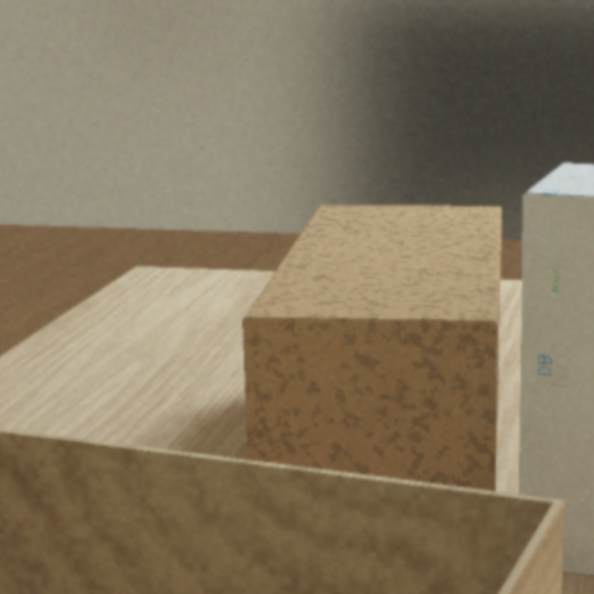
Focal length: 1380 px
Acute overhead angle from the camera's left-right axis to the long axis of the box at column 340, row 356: 81°
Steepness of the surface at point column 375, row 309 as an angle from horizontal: 0°
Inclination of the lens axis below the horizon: 15°
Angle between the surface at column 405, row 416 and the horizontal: 90°
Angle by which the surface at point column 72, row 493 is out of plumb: 0°
